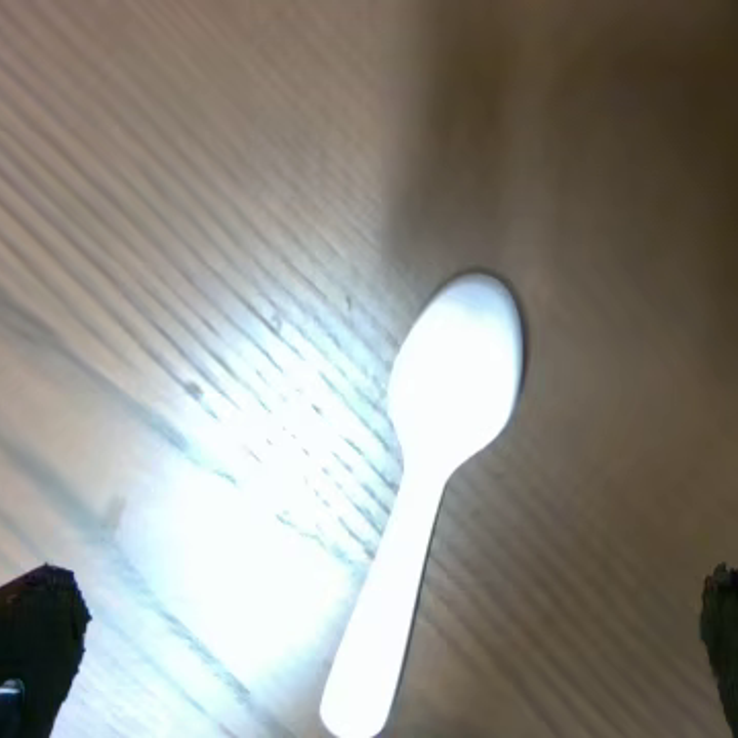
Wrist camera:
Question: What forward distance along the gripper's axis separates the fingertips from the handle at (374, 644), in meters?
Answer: 0.082m more.

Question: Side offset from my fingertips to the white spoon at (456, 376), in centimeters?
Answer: That's 1.9cm right.

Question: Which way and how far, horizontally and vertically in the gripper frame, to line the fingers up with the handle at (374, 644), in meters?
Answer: It's 0.003m left and 0.101m down.

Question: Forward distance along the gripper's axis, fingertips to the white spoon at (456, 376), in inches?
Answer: About 3.6in along the axis.

